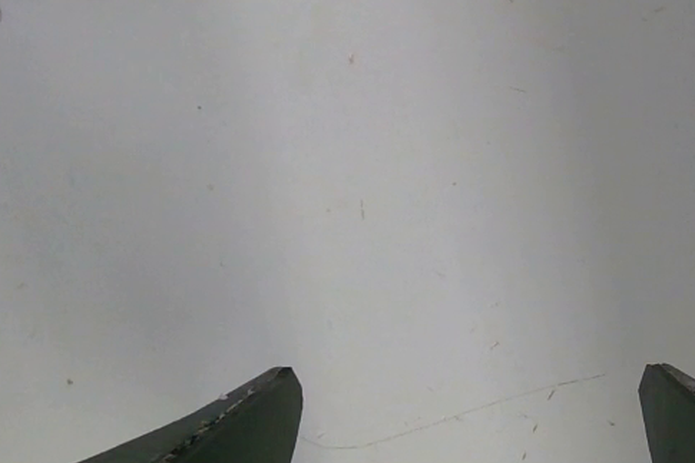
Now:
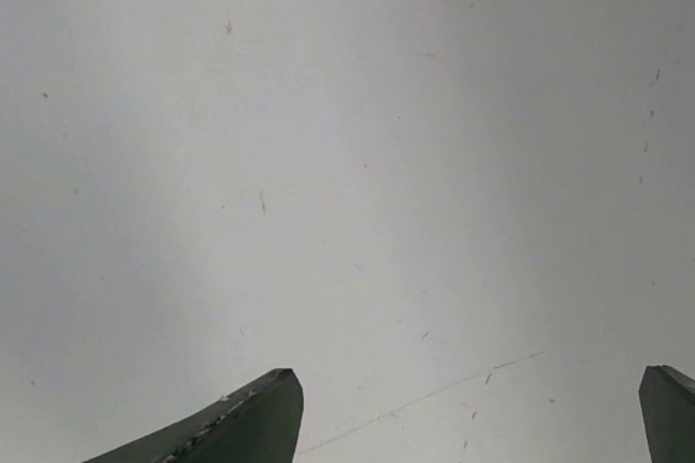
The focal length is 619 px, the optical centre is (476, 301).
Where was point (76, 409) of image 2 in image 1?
[184, 377]
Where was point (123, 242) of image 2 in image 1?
[243, 235]
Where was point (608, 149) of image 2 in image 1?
[681, 185]
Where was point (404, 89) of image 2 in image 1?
[495, 119]
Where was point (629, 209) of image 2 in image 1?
out of view
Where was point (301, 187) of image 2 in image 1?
[397, 198]
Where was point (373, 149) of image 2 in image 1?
[462, 170]
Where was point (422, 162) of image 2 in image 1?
[505, 184]
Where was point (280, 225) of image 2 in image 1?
[374, 231]
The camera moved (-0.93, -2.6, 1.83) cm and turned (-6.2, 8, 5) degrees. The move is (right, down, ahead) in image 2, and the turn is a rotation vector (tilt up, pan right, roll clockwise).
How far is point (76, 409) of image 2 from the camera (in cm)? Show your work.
Same point in image 1: (184, 377)
Lens distortion: small
Without the rotation = (184, 377) rotated by (6.2, -8, -5) degrees = (79, 344)
Disparity in y = 344 - 409 = -65 px
Pixels from centre = 344 - 301 = 43 px
Depth = (focal length * move down - pixels from centre * move ahead) / disparity = (619 * (-2.6) - 43 * 1.83) / (-65) = (-1609.4 - 78.69) / (-65) = -1688.09 / (-65) = 26.0 cm
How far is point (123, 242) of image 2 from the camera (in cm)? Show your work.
Same point in image 1: (243, 235)
Lens distortion: small
Without the rotation = (243, 235) rotated by (6.2, -8, -5) degrees = (125, 186)
Disparity in y = 186 - 242 = -56 px
Pixels from centre = 186 - 301 = -115 px
Depth = (focal length * move down - pixels from centre * move ahead) / disparity = (619 * (-2.6) - (-115) * 1.83) / (-56) = (-1609.4 - (-210.45)) / (-56) = -1398.95 / (-56) = 25.0 cm
